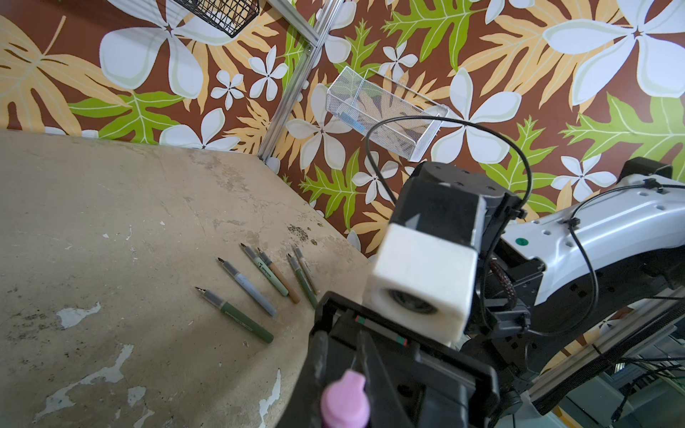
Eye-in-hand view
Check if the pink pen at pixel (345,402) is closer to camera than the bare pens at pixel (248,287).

yes

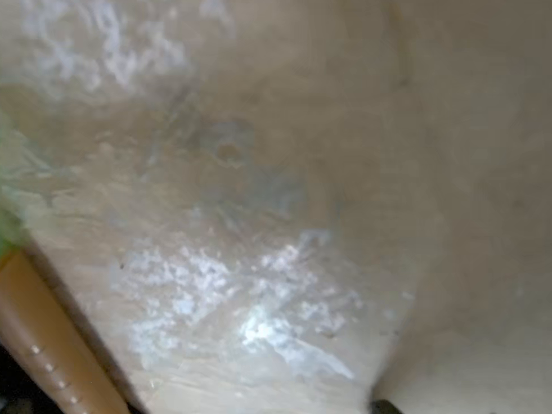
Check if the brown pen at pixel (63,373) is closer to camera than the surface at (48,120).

no

